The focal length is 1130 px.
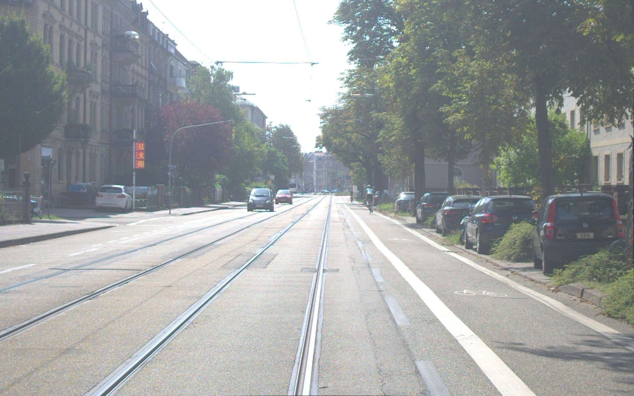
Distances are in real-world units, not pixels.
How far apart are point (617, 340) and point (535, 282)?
7877 millimetres

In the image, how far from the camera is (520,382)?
9218 millimetres

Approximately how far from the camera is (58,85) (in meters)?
50.2

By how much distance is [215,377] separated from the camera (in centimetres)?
929

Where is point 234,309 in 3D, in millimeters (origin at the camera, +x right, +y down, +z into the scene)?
(-1008, 1441, 14225)

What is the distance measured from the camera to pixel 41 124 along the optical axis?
163ft

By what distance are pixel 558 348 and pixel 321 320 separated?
3261 millimetres

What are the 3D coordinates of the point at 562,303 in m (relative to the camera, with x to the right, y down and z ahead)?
(3.53, 1.55, 16.14)

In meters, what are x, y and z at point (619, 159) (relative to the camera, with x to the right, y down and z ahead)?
(16.49, -1.87, 61.27)

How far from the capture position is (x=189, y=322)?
12970mm

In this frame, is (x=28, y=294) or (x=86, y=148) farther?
(x=86, y=148)

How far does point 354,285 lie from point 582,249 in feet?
17.3

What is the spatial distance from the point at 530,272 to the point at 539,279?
1690mm

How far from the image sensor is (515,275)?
22055mm

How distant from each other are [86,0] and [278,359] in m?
68.9

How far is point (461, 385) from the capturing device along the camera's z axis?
901cm

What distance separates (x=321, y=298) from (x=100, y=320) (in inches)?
157

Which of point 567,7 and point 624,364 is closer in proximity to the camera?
point 624,364

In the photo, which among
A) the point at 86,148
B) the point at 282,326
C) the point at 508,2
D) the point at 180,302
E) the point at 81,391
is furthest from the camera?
the point at 86,148

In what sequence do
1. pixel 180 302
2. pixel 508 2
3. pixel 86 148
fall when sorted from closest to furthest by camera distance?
pixel 180 302, pixel 508 2, pixel 86 148

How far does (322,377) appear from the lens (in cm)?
932

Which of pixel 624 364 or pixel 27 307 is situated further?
pixel 27 307

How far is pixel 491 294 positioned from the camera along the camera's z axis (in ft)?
57.1
